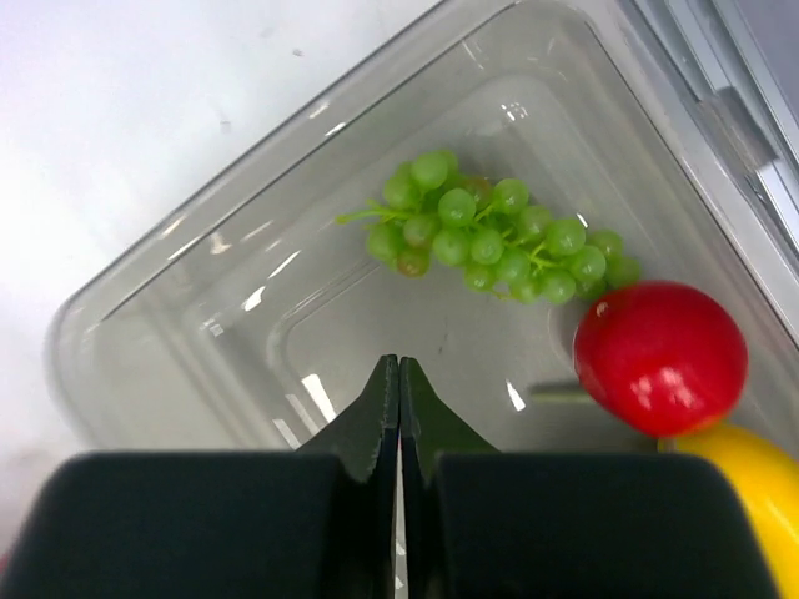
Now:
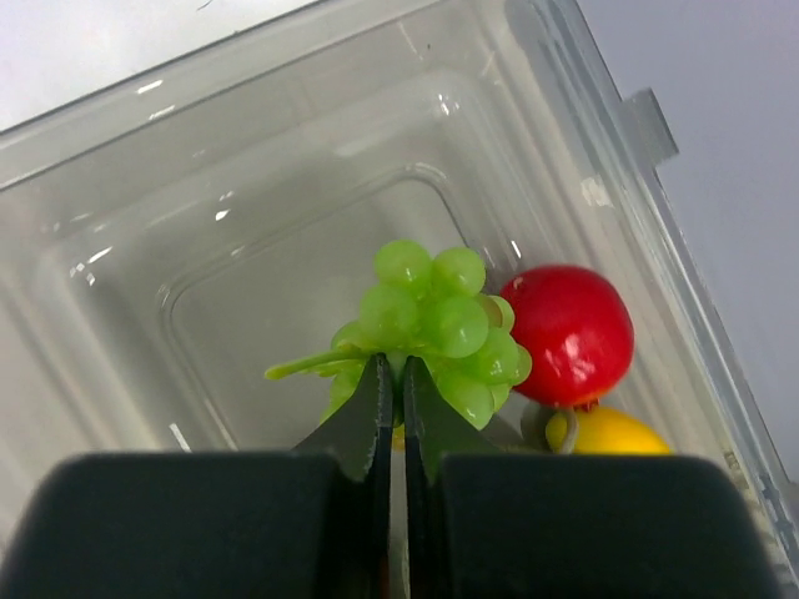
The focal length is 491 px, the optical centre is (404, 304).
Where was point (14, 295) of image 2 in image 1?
[173, 339]
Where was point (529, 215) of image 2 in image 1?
[633, 209]
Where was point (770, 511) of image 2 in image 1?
out of view
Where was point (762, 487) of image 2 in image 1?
out of view
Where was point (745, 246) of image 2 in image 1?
out of view
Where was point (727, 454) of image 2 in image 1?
out of view
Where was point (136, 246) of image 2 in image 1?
[252, 290]
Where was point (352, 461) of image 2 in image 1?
on the gripper
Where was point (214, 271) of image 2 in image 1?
[315, 305]
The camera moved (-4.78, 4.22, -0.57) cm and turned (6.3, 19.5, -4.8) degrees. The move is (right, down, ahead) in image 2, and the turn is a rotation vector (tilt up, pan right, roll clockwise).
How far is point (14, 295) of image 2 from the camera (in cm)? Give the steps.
Match in image 1: (173, 339)
Lens distortion: small
Without the rotation = (173, 339) rotated by (-6.3, -19.5, 4.8) degrees = (-93, 378)
Parallax in x = -93 - 14 = -107 px
Pixels from centre = -93 - 404 = -497 px
Depth = (focal length * move right - pixels from centre * move ahead) / parallax = (491 * (-4.78) - (-497) * (-0.57)) / (-107) = (-2346.98 - 283.29) / (-107) = -2630.27 / (-107) = 24.6 cm
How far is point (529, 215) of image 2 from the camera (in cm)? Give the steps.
Match in image 1: (633, 209)
Lens distortion: small
Without the rotation = (633, 209) rotated by (-6.3, -19.5, 4.8) degrees = (454, 281)
Parallax in x = 454 - 529 = -75 px
Pixels from centre = 454 - 404 = 50 px
Depth = (focal length * move right - pixels from centre * move ahead) / parallax = (491 * (-4.78) - 50 * (-0.57)) / (-75) = (-2346.98 - (-28.5)) / (-75) = -2318.48 / (-75) = 30.9 cm
